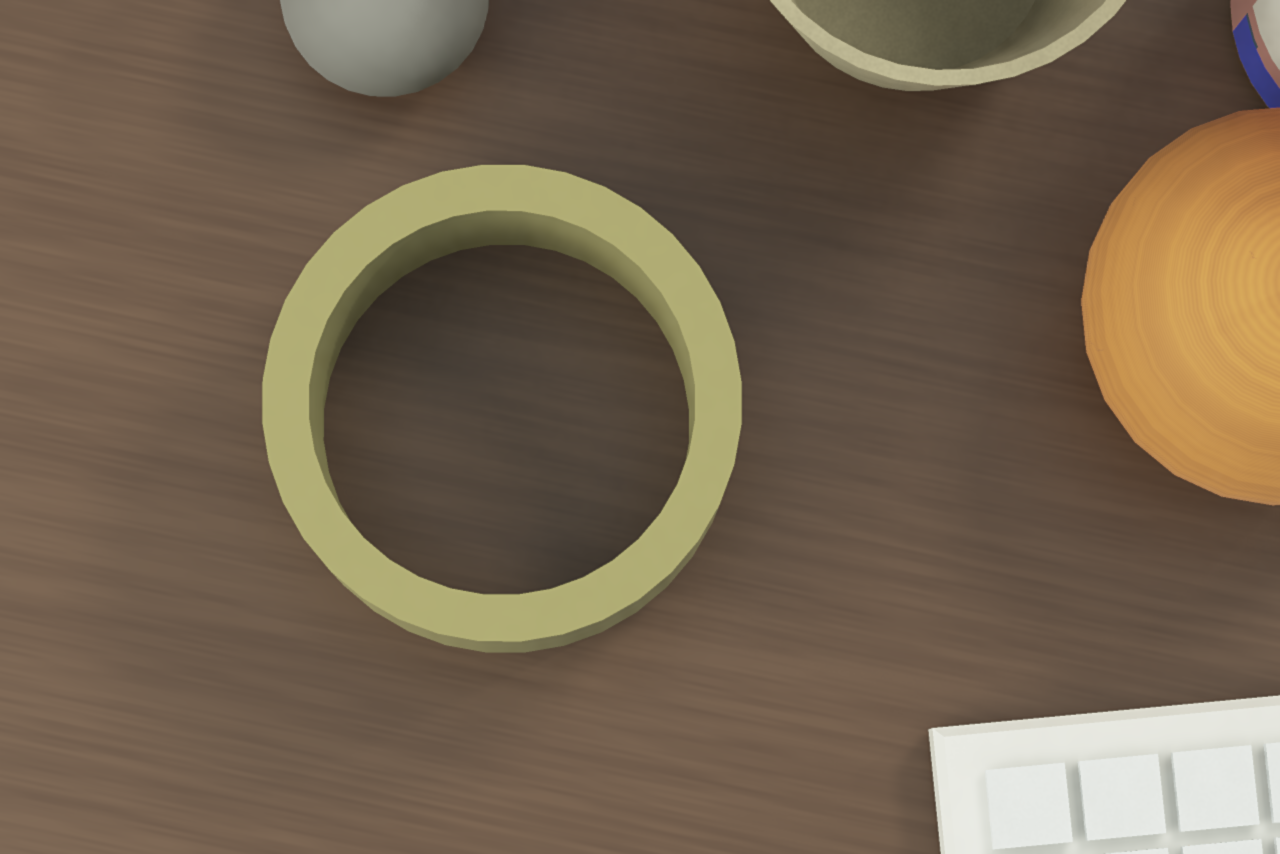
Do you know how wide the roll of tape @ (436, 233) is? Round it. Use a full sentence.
The roll of tape @ (436, 233) has a width of 0.09 m.

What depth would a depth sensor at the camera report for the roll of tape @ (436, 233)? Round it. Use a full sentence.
Measured from the camera, the roll of tape @ (436, 233) is 0.86 m away.

